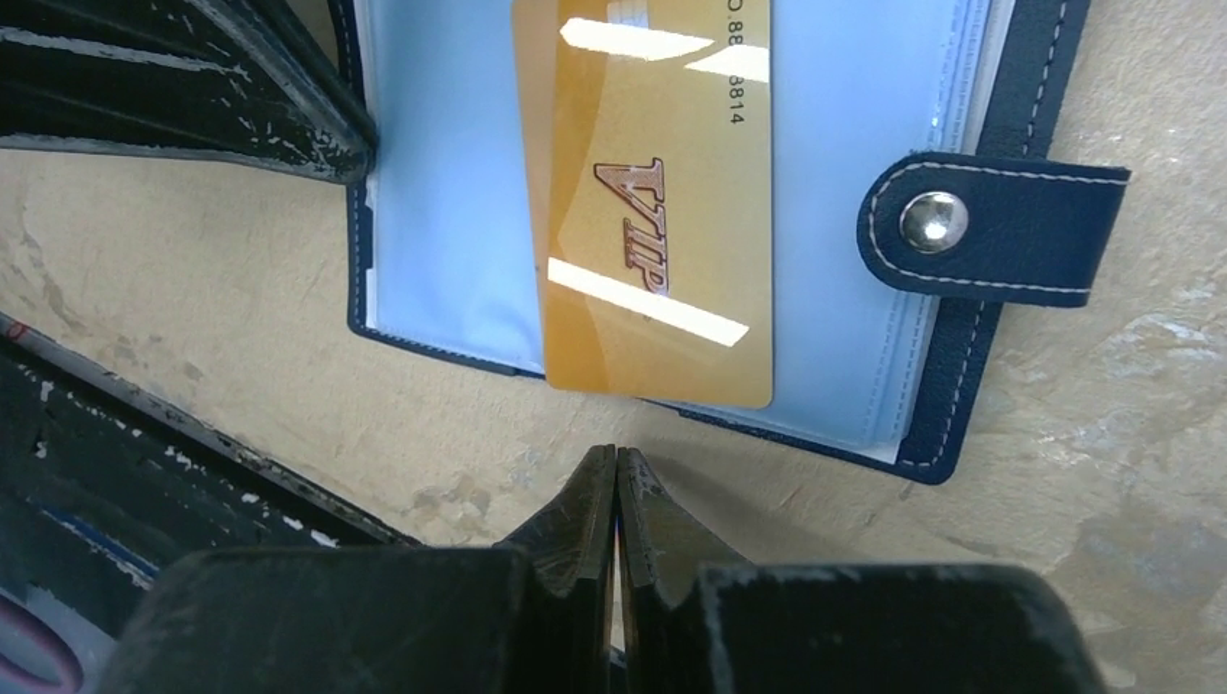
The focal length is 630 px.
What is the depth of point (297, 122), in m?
0.140
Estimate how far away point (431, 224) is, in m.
0.158
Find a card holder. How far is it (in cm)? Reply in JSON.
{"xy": [1041, 206], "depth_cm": 9.4}
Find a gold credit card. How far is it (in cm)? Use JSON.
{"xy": [650, 159], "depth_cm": 12.8}
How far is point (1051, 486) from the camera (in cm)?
12.6
